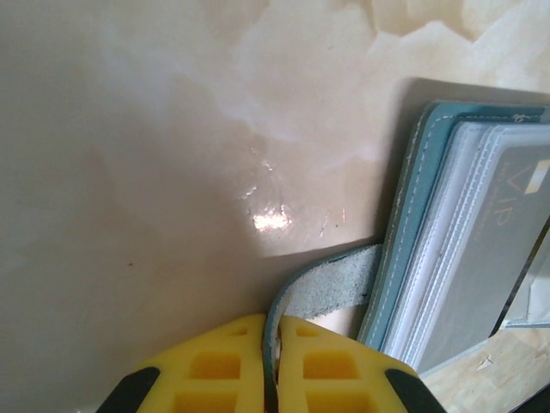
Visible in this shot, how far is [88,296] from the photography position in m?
0.066

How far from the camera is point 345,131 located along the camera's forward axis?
0.079 meters

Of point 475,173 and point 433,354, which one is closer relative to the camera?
point 475,173

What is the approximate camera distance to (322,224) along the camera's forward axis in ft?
0.291

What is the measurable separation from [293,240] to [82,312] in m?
0.049

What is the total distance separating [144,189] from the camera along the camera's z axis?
0.206ft

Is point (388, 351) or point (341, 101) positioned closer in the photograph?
point (341, 101)

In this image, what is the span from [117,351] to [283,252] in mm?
44

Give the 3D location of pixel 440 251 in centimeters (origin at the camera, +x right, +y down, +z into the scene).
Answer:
(4.8, 1.2, 9.5)

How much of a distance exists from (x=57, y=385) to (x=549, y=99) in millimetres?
168

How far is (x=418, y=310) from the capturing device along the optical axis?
10.3 cm

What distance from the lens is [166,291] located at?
74mm

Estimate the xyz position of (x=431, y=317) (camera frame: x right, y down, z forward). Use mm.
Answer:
(52, 35, 108)

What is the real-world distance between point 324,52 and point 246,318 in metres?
0.065

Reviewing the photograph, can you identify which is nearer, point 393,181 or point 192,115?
point 192,115

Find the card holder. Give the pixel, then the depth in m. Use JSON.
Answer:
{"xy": [412, 215], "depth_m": 0.090}

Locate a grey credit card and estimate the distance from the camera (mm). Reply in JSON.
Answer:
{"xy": [503, 233], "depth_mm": 110}

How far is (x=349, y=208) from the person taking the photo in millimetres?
91

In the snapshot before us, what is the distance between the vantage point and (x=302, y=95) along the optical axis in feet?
0.231
